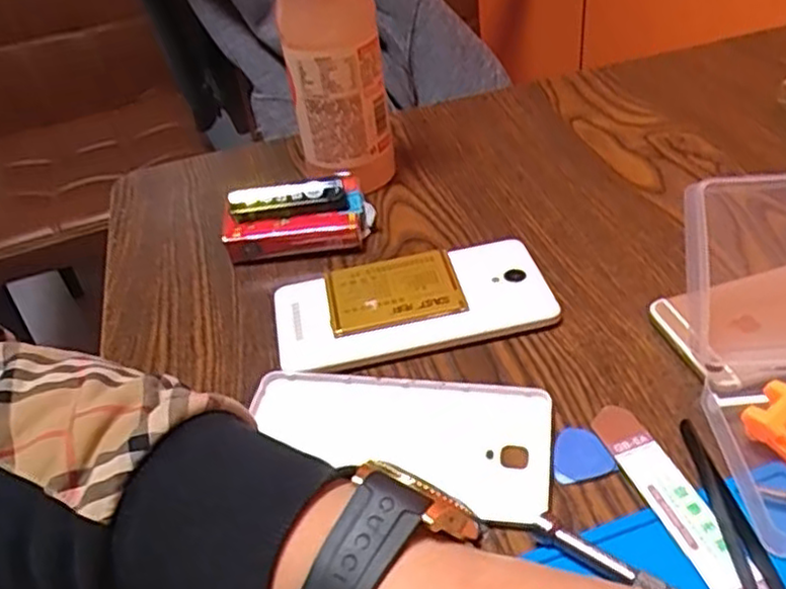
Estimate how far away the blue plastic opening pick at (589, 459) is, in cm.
32.3
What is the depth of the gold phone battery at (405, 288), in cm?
40.6
